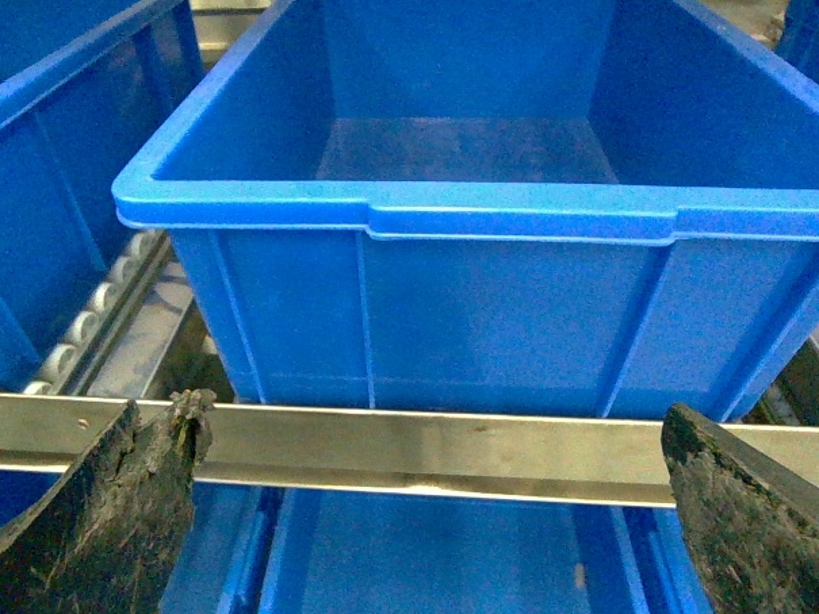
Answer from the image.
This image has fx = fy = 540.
- The blue box at pixel x=71, y=66 is on the left or the right of the end effector?
- Left.
- How much more must the gripper move forward for its fingers to be level with the blue box at pixel x=71, y=66? Use millimetres.
- 344 mm.
- In the wrist cam, what up/down offset separates the end effector's pointing axis from the blue box at pixel x=71, y=66? Use millimetres.
- Up 19 mm.
